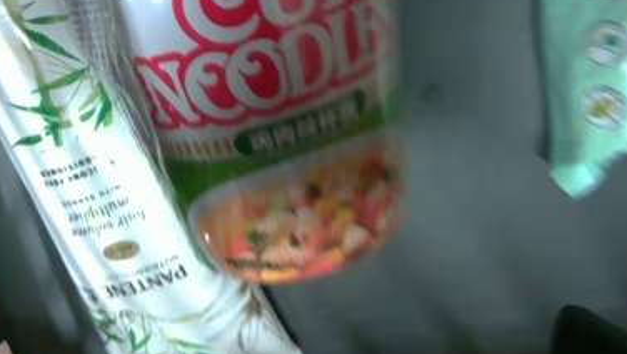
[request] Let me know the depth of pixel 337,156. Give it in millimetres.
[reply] It's roughly 127 millimeters from the lens.
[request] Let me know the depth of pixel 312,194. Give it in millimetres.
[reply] It's roughly 129 millimeters from the lens.
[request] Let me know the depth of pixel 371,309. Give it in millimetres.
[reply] It's roughly 229 millimeters from the lens.
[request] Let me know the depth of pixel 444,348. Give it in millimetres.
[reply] It's roughly 234 millimeters from the lens.
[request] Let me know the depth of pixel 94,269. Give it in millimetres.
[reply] It's roughly 183 millimeters from the lens.
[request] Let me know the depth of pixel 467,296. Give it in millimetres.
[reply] It's roughly 230 millimeters from the lens.
